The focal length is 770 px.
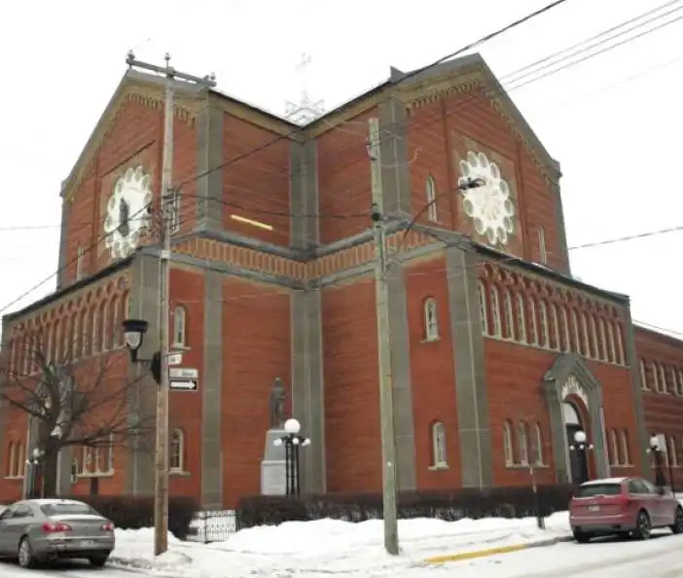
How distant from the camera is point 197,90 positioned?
116 feet

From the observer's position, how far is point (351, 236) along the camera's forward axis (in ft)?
115

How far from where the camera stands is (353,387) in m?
32.8

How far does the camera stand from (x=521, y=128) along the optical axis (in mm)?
41362

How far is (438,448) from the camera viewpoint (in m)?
29.7

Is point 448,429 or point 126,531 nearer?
point 126,531

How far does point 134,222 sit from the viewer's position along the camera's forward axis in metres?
37.2

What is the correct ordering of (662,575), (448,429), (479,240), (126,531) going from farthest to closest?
(479,240) → (448,429) → (126,531) → (662,575)

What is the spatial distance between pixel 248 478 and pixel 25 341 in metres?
14.1

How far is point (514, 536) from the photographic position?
19810 millimetres

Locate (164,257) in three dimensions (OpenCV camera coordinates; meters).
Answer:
(-4.04, -0.72, 17.42)

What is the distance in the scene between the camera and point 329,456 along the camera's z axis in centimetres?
3322

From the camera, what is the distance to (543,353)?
33267 millimetres

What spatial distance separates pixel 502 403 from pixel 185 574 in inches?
717

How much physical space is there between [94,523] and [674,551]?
12.2 m

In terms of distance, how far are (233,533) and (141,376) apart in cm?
842

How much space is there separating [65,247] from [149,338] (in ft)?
54.1

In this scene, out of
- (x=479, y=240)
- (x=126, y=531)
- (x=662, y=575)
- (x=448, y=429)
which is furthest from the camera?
(x=479, y=240)

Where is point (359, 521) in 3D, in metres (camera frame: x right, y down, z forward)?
(0.55, 7.10, 23.34)

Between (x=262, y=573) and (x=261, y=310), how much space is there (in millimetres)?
19952

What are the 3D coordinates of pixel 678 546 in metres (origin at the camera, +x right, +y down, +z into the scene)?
(7.51, 5.73, 17.13)

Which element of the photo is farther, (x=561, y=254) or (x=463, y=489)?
(x=561, y=254)

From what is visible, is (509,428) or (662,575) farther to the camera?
(509,428)
